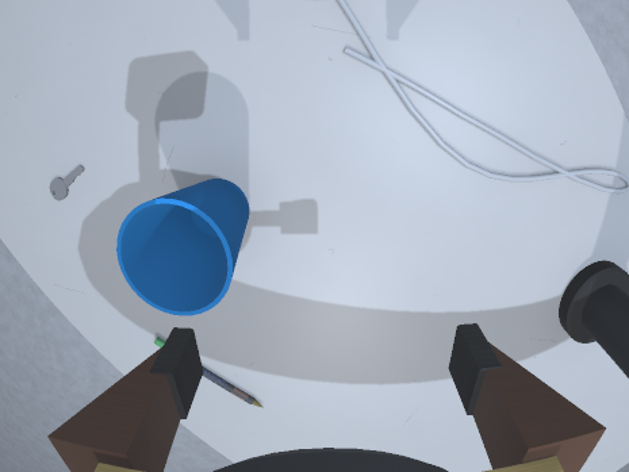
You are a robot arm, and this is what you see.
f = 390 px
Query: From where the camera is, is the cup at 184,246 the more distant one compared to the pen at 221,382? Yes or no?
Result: No.
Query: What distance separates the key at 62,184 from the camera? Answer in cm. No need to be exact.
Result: 31 cm.
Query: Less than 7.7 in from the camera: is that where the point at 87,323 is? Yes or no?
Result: No.
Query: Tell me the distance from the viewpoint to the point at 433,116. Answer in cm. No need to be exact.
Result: 28 cm.
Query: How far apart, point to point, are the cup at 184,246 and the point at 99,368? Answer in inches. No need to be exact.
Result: 65 in.
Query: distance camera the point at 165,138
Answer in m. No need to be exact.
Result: 0.29 m.
